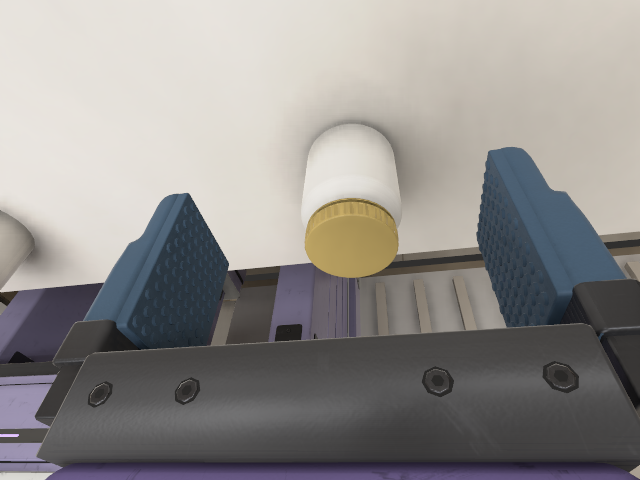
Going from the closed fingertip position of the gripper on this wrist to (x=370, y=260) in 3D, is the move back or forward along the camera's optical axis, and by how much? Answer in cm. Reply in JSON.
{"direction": "forward", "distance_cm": 11.4}

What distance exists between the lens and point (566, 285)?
7.4cm

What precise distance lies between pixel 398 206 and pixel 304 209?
62 millimetres

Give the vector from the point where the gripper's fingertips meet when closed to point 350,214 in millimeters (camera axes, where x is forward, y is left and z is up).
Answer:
(87, -12, 6)

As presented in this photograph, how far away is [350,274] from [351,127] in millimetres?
108

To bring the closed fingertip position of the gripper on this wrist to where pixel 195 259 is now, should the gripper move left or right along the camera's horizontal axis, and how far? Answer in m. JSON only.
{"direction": "left", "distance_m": 0.048}

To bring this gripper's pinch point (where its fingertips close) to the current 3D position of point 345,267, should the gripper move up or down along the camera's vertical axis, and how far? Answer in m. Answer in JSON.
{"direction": "down", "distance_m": 0.027}

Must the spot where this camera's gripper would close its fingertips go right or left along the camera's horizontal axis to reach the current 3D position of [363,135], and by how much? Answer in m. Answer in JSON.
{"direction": "right", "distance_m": 0.025}

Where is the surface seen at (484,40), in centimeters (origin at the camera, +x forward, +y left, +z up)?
(23.8, -10.5, 12.7)

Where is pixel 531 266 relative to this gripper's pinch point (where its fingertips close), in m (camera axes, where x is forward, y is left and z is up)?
(-0.047, -0.041, -0.014)

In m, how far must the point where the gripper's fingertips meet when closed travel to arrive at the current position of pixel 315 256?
0.12

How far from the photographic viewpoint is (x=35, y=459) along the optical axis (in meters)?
0.42

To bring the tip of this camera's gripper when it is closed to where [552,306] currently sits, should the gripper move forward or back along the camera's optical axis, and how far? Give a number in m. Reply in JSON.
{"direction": "back", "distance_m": 0.054}

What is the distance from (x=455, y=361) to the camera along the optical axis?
6.1 cm

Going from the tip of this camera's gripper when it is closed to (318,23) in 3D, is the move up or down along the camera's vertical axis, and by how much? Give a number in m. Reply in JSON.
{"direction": "up", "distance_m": 0.128}

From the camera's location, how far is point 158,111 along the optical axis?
28.5 cm

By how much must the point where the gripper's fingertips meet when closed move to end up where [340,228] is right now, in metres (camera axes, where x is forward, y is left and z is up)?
(0.094, -0.006, -0.002)

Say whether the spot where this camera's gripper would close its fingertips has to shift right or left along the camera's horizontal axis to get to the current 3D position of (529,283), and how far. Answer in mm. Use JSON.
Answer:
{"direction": "right", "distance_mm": 42}

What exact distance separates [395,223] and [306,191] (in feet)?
0.21

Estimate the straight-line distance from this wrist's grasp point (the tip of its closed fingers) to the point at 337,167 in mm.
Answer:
119
